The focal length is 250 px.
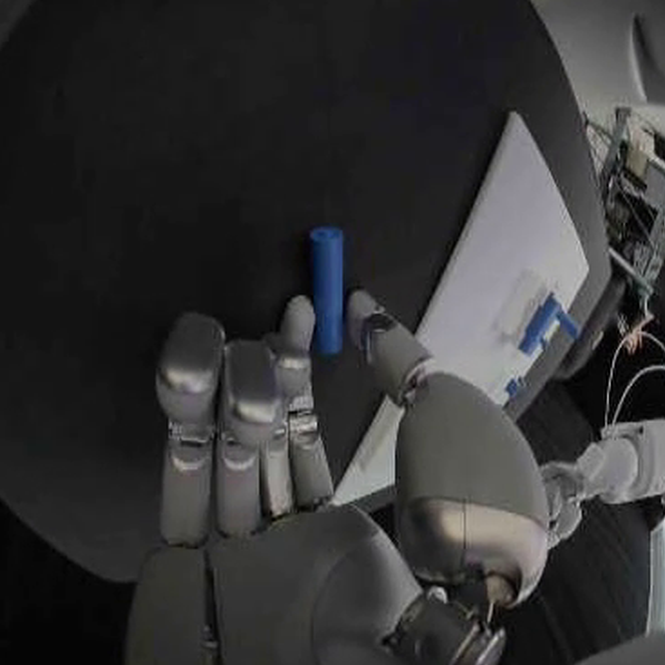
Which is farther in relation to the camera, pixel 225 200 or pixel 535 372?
pixel 535 372

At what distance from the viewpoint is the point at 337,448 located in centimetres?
22.3

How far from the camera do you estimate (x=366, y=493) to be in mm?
349

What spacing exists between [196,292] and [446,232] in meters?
0.139

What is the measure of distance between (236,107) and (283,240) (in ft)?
0.159

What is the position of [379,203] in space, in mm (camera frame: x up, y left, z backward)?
(50, -23, -112)

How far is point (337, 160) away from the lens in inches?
3.73

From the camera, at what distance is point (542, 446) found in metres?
1.193

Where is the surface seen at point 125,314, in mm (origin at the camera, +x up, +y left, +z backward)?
(9, 94, -88)

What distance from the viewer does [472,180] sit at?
12.2 cm

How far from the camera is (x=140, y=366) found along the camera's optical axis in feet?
0.339

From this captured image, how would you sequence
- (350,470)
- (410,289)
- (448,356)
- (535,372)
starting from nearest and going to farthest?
(410,289) → (448,356) → (350,470) → (535,372)

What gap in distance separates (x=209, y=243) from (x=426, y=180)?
0.107 m

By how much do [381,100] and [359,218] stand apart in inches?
1.76

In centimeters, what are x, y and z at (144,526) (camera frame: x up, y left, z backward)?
(-15.4, 19.9, -17.4)

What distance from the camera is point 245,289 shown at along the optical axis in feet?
0.359

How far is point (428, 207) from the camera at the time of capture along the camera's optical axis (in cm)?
12.2

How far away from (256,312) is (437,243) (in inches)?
4.31

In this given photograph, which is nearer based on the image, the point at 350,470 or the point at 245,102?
the point at 245,102

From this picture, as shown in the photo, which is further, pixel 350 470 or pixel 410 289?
pixel 350 470

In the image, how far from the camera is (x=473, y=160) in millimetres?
115

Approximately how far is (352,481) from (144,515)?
0.238 meters

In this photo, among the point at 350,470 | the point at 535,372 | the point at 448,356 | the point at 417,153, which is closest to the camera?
the point at 417,153
